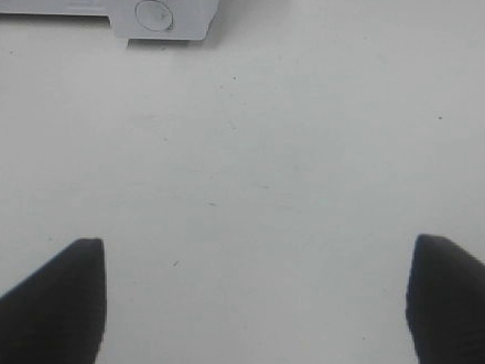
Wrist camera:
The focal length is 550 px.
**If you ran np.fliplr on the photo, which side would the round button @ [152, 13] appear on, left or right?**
right

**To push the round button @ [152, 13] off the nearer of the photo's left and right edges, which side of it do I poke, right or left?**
right

